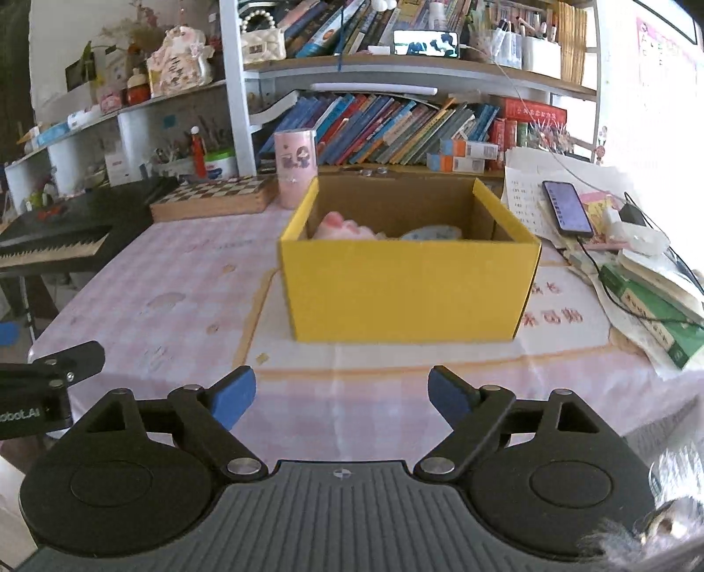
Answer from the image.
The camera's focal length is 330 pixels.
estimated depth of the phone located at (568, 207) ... 507mm
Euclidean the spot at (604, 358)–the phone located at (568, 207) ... 355mm
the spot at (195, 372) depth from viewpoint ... 311mm
